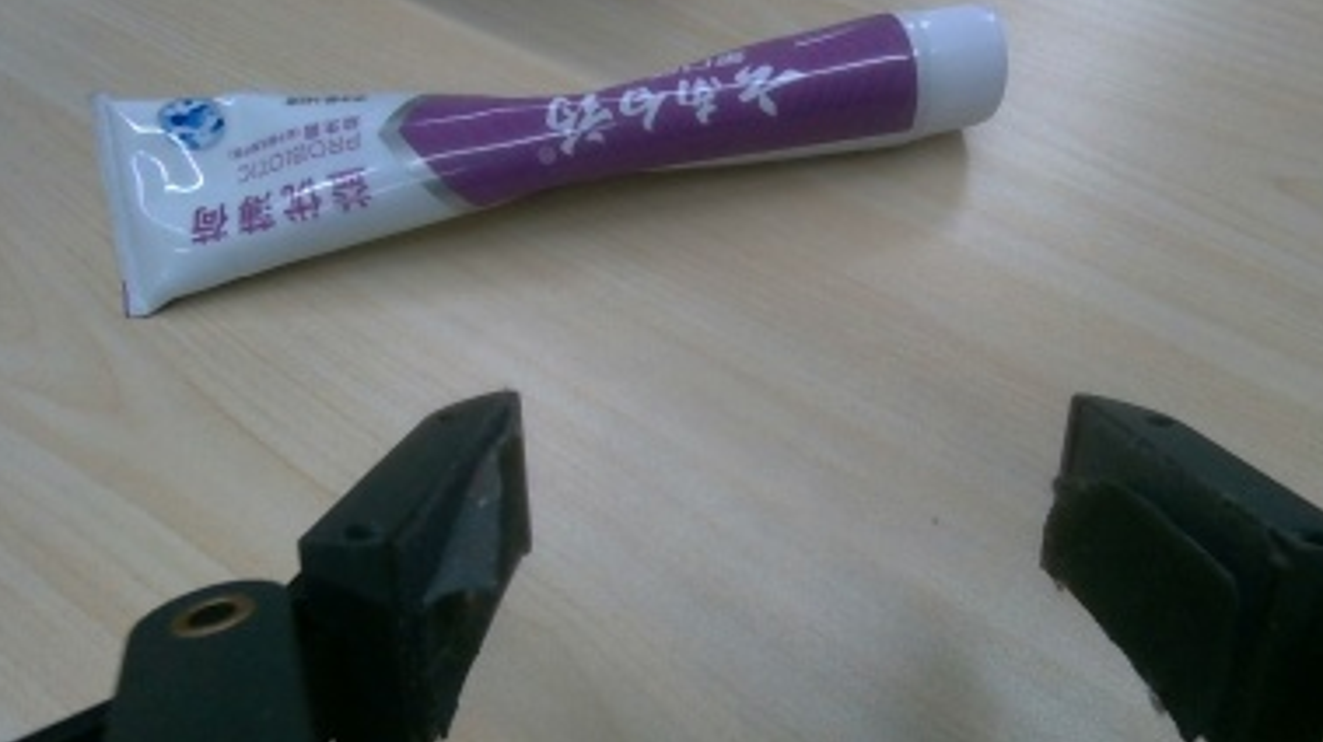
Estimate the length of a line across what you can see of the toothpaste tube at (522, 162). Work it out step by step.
True size ≈ 19.3 cm
Endpoints: (108, 206), (992, 114)
Size in the image = √((992 − 108)² + (206 − 114)²) = 889 px
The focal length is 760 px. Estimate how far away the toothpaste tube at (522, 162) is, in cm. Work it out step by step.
Distance from the camera = focal length × true size ÷ size in the image = 760 × 19.3 ÷ 889 = 16.5 cm
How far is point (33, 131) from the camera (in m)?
0.192
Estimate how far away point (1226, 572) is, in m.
0.068
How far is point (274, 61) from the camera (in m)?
0.207
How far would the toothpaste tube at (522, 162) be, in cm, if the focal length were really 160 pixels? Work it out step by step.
Distance from the camera = focal length × true size ÷ size in the image = 160 × 19.3 ÷ 889 = 3.5 cm
